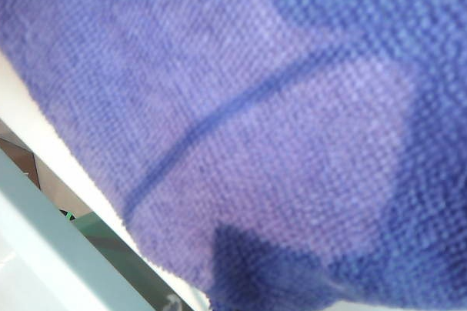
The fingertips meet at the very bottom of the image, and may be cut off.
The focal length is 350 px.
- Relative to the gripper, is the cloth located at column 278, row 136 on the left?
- No.
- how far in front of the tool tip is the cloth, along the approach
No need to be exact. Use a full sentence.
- The along-axis distance from the fingertips to the cloth works out to 1cm.
